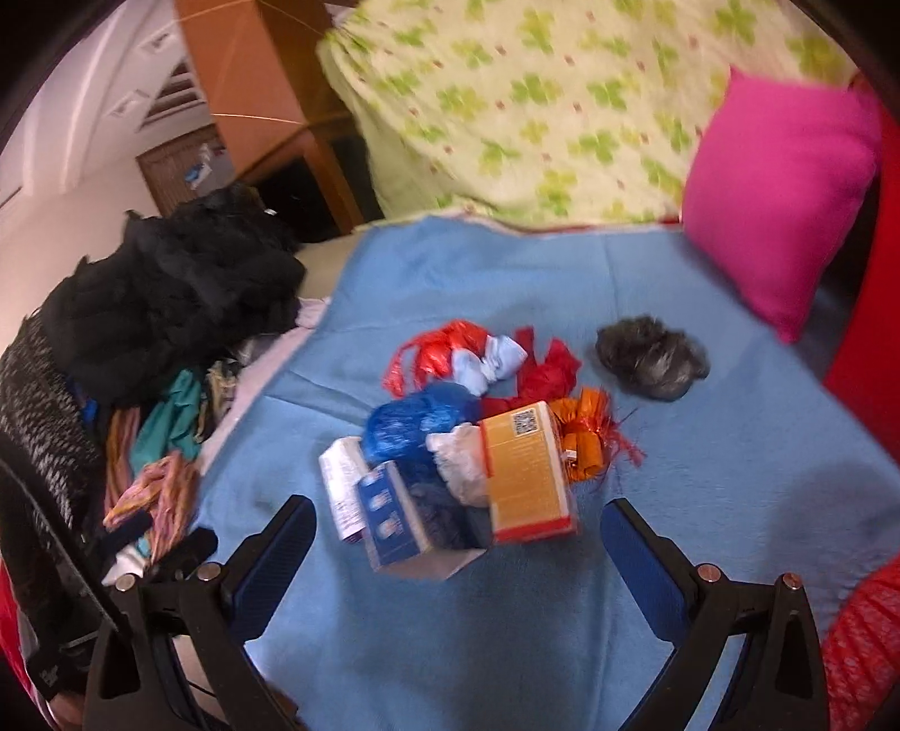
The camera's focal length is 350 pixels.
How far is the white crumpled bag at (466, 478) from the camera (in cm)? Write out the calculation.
Physical span ≈ 5.6 cm
Endpoints: (451, 430), (475, 507)
Apparent span = √((475 − 451)² + (507 − 430)²) = 81 px
Depth = focal length × physical span / apparent span = 350 × 5.6 / 81 = 24.2 cm
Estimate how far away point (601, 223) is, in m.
0.56
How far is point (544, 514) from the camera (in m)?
0.16
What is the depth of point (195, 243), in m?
0.55
